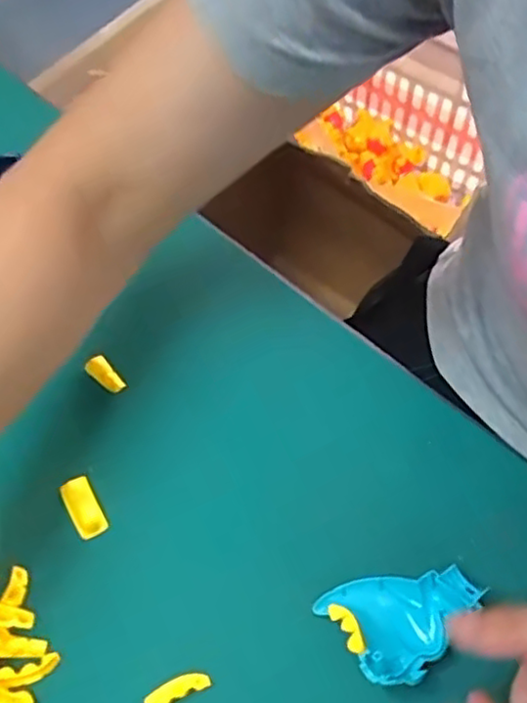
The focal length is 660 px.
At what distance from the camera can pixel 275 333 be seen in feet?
1.302

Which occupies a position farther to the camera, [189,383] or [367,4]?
[189,383]

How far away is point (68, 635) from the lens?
315mm

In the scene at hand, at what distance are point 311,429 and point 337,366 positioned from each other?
0.137ft

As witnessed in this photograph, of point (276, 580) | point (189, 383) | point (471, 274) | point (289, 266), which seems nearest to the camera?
point (276, 580)

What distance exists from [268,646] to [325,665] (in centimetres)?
2.9

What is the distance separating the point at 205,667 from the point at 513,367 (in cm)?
24.5

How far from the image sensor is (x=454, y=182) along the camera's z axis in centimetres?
129.2

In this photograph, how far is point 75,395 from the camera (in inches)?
15.12

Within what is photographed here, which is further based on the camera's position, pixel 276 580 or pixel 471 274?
pixel 471 274

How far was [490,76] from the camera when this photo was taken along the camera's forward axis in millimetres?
229

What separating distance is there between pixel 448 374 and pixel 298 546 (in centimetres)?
17.2

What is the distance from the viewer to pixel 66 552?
33.6 centimetres

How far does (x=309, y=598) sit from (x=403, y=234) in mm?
720

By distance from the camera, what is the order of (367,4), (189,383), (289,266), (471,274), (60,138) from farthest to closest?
(289,266)
(471,274)
(189,383)
(60,138)
(367,4)

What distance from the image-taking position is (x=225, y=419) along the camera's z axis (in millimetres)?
376

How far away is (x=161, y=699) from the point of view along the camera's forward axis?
0.294m

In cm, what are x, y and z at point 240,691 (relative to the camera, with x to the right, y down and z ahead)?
(-1.0, 16.1, 30.0)

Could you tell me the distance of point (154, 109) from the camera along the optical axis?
274 mm

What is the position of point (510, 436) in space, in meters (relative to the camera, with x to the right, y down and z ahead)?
(0.157, 0.055, 0.403)

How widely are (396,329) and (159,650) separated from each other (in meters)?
0.285

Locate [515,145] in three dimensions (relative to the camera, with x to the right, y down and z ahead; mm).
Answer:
(89, -71, 233)
